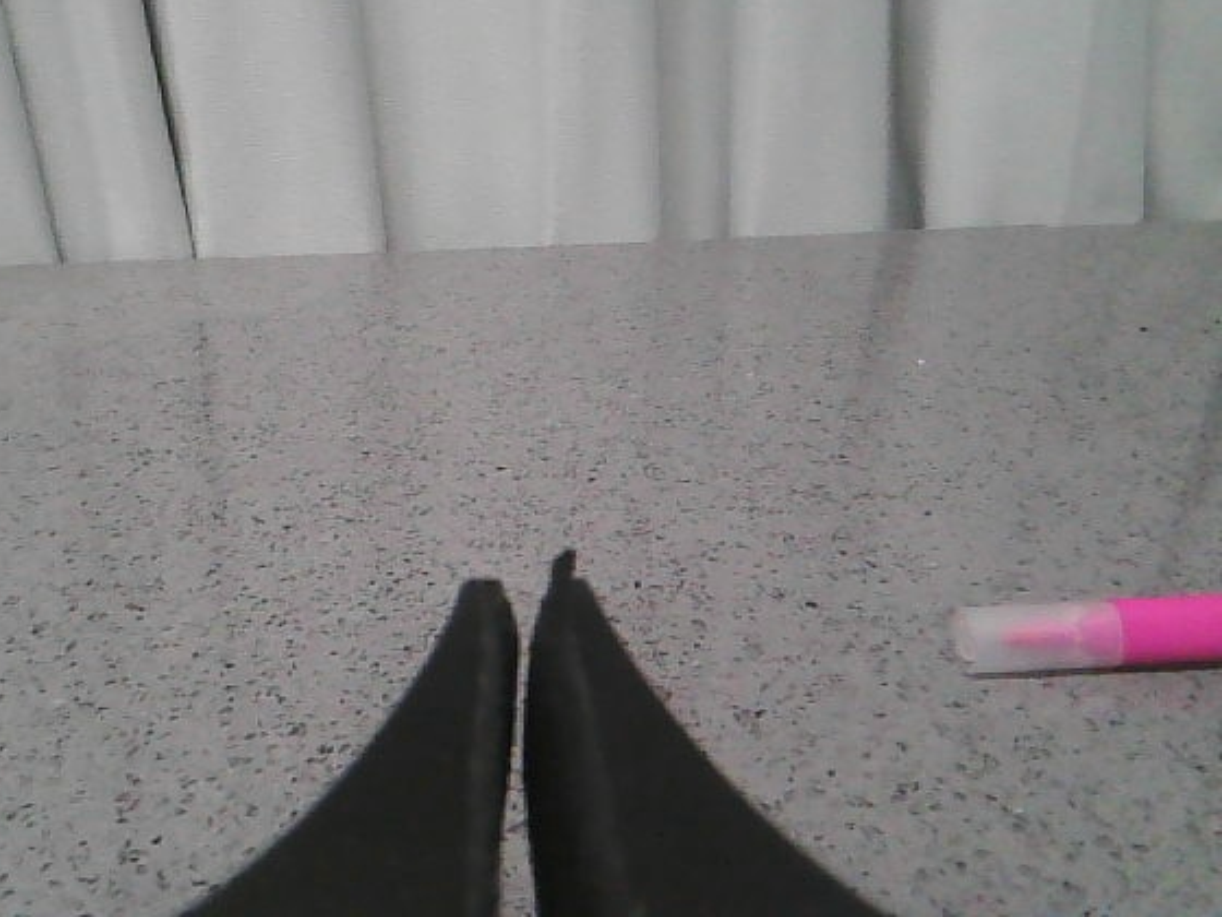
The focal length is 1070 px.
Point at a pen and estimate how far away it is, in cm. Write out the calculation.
Pixel: (1092, 634)
Edges: (1086, 601), (1090, 671)
Size in pixels = √((1090 − 1086)² + (671 − 601)²) = 70 px
True size ≈ 1.6 cm
Distance from the camera = focal length × true size ÷ size in pixels = 1070 × 1.6 ÷ 70 = 24.5 cm
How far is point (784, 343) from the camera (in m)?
0.463
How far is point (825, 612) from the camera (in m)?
0.282
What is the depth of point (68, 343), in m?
0.490
